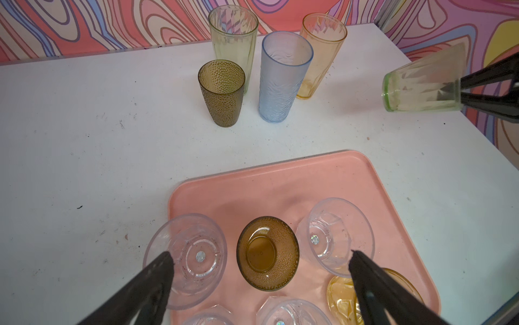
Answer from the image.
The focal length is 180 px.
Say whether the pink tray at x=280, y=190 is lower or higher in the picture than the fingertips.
Higher.
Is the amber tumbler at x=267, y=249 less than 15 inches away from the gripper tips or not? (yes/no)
Yes.
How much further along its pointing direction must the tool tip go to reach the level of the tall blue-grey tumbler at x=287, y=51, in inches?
12.2 inches.
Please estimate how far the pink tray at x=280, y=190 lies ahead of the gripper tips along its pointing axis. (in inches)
8.2 inches.
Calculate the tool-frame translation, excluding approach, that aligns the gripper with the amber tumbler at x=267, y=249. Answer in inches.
0.5 inches to the right and 6.1 inches down.
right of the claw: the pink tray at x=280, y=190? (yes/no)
Yes.
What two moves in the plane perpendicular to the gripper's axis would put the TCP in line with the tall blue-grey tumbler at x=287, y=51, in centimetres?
5.2 centimetres to the right and 10.4 centimetres up.
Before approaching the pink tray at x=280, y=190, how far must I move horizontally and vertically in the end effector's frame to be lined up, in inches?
1.5 inches to the right and 4.2 inches down.
